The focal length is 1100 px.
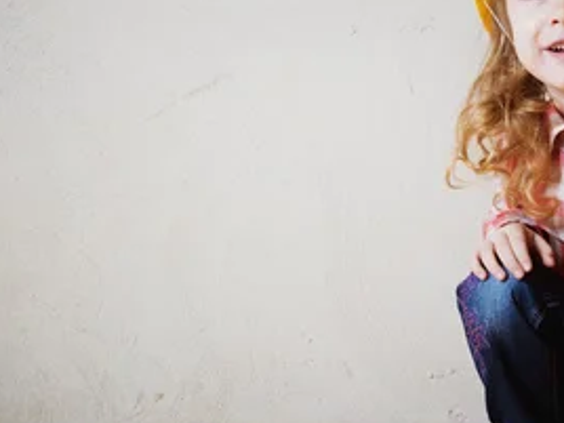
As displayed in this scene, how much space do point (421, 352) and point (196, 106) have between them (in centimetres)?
48

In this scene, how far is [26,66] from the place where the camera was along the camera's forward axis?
163 cm

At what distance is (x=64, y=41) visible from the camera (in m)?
1.62

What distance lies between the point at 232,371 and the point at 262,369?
43 millimetres

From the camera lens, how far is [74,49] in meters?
1.62

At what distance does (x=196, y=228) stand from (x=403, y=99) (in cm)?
35

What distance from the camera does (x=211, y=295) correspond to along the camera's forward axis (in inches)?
63.0

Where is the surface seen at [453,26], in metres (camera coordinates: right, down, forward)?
(0.24, -0.26, 1.55)

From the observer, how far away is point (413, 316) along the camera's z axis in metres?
1.57

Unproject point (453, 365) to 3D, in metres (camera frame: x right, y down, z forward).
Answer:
(0.24, 0.22, 1.56)

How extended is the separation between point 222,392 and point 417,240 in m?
0.36

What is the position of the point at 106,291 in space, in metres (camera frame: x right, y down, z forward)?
(-0.25, 0.11, 1.62)

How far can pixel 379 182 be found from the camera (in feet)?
5.16

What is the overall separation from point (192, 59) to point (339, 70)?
21cm

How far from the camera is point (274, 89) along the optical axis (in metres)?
1.59

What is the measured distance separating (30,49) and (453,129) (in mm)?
617

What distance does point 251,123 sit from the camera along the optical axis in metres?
1.60

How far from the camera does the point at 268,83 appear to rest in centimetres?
159
